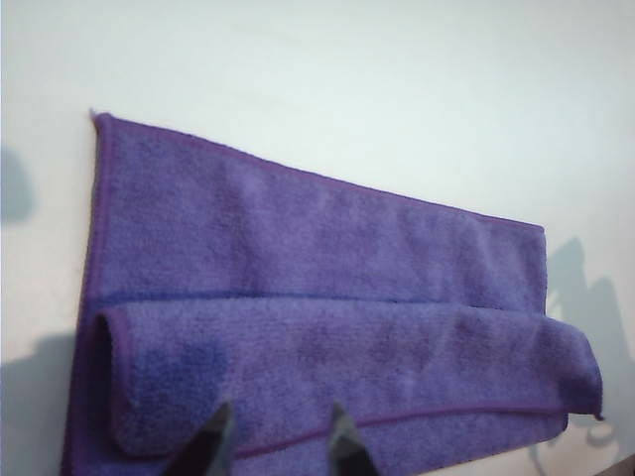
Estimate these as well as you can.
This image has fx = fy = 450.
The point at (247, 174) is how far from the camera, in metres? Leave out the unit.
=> 0.198
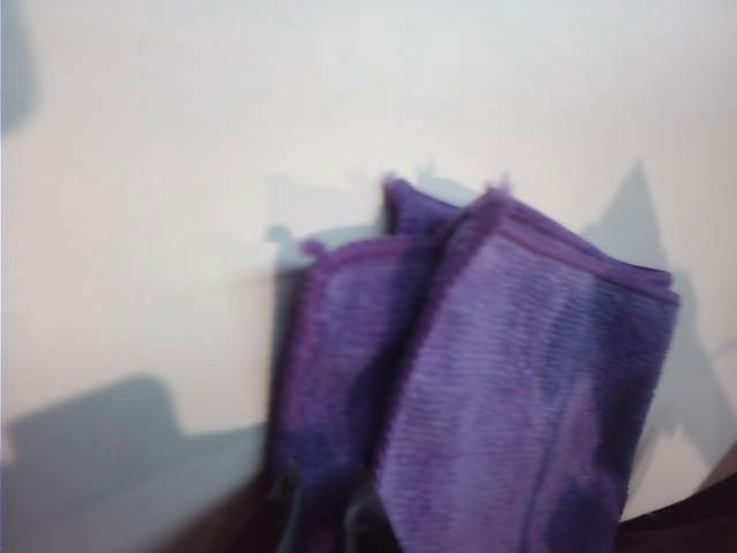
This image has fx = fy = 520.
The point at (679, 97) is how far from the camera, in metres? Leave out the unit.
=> 0.239
